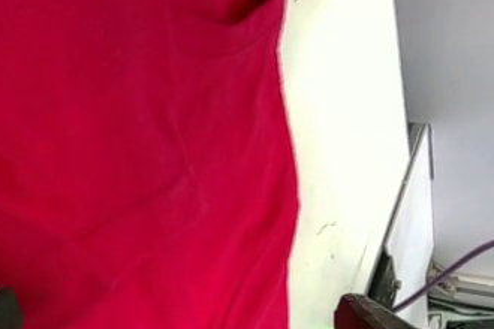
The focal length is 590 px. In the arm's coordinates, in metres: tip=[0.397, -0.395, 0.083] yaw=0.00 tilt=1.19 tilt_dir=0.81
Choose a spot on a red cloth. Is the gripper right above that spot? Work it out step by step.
Red cloth: at (2, 80)
Where the gripper would land: (18, 280)
Offset right in the image ≈ -0.006 m
Offset up in the image ≈ 0.058 m
Image right, in the arm's axes = (cos(yaw), sin(yaw)) = (cos(0.00), sin(0.00)) = (1.000, 0.000)
Image up, in the arm's axes = (-sin(yaw), cos(yaw)) = (0.000, 1.000)
Move = offset right × image right + offset up × image up = -0.006 × (1.000, 0.000) + 0.058 × (0.000, 1.000) = (-0.006, 0.058) m
Target = tip + move = (0.397, -0.395) + (-0.006, 0.058) = (0.391, -0.337) m
Distance to move = √((-0.006)² + 0.058²) = 0.058 m
Lined up (within 0.02 m)? 0.058 ≥ 0.02, so no
